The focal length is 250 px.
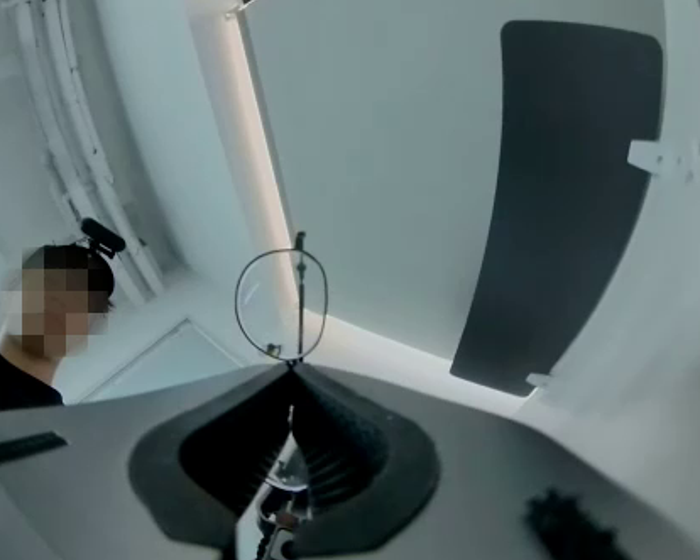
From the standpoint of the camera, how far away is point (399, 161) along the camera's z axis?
620 mm

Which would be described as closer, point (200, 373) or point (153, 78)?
point (153, 78)

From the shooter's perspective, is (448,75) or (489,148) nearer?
(448,75)

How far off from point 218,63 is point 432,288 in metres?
0.988

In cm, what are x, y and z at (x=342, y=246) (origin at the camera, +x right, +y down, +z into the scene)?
(-2.6, -12.0, 91.5)

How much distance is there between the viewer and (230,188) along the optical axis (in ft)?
2.567

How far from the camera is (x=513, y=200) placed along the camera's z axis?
1.260 feet

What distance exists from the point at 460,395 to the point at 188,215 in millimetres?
1440

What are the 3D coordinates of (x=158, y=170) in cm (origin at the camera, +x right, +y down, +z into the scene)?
(-99.0, -55.6, 100.7)

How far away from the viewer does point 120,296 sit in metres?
1.354

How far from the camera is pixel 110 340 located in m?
1.166

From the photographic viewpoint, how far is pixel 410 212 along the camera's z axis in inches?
27.69

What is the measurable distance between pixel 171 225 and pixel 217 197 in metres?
0.770

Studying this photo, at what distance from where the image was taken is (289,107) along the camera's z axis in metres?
0.644

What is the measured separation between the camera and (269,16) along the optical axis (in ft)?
1.514

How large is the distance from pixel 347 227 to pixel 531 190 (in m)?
0.573

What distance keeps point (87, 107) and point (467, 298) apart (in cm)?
190.3

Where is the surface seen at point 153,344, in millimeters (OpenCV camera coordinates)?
(-1087, 409, 1182)

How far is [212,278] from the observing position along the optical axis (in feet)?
4.653

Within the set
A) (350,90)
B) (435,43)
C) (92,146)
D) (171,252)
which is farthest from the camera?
(171,252)

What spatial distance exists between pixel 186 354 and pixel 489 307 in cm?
135.5

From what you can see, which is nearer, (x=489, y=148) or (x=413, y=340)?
(x=489, y=148)

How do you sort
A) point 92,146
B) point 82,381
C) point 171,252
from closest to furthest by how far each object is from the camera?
point 92,146, point 82,381, point 171,252
